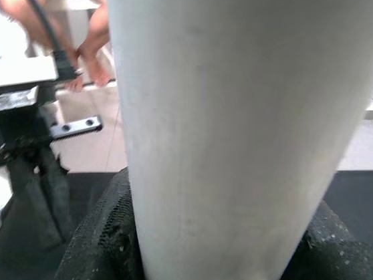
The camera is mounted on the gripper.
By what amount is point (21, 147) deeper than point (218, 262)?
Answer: about 140 millimeters
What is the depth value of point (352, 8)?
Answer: about 40 millimeters
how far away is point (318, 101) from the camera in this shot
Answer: about 47 millimeters
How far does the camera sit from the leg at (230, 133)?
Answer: about 49 millimeters
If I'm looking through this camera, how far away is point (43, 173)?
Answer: about 204 millimeters
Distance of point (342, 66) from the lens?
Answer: about 44 millimeters
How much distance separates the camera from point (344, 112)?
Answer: about 50 millimeters
